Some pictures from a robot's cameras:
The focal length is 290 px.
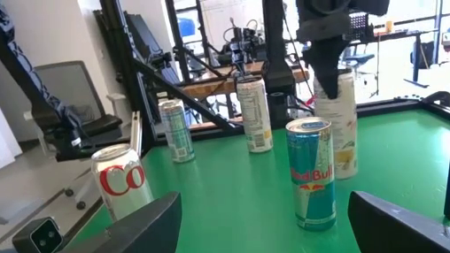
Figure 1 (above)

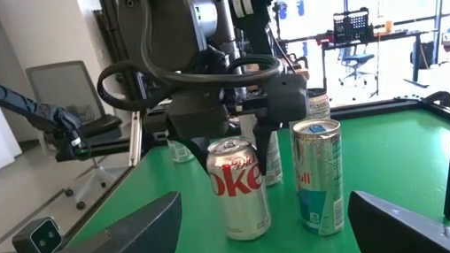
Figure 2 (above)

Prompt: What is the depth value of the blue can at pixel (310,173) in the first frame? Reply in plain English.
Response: It's 331 millimetres away.

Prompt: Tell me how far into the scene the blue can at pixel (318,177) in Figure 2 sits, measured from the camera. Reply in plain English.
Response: About 331 millimetres.

